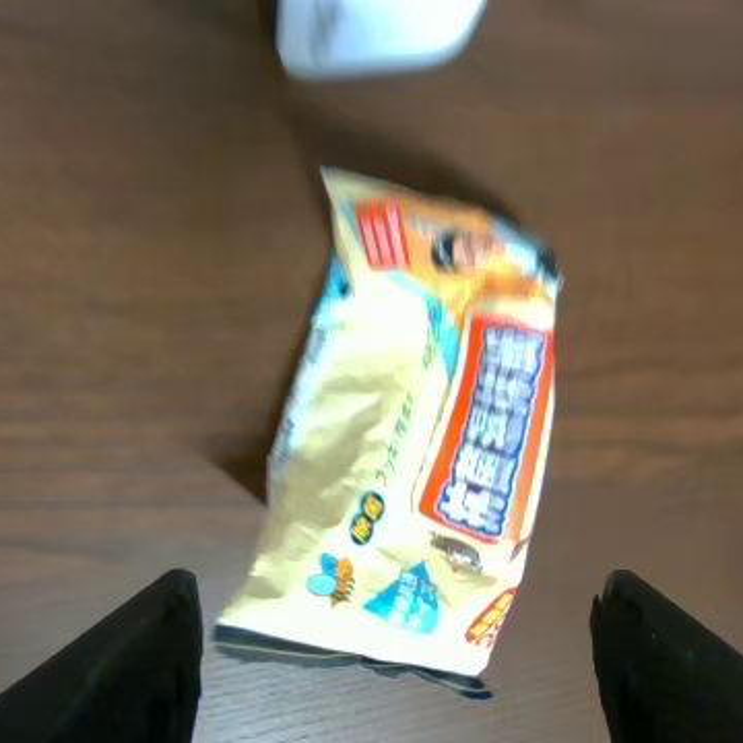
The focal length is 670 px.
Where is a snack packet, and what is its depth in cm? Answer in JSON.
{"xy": [417, 415], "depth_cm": 25.7}
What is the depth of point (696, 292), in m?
0.358
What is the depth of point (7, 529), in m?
0.259
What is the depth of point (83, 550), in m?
0.266
